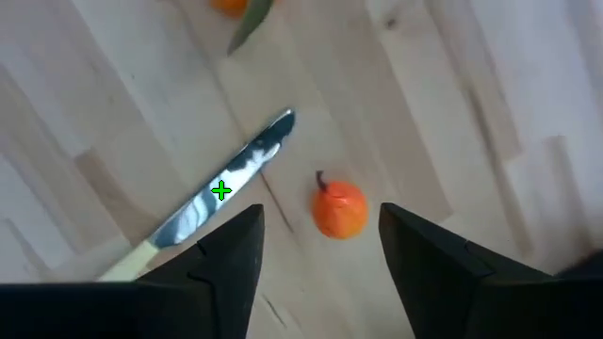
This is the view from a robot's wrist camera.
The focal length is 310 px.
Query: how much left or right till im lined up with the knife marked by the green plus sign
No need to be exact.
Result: Left by 5 cm.
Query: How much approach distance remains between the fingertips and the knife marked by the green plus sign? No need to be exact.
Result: 6 cm.
